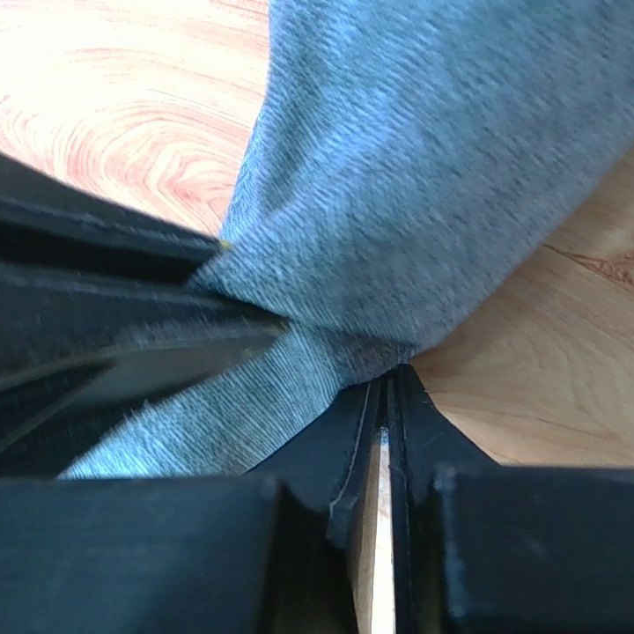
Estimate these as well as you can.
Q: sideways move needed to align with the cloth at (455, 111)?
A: Right: 1.2 cm
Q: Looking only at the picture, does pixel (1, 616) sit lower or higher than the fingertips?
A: Lower
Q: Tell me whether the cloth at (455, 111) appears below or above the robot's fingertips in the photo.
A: Above
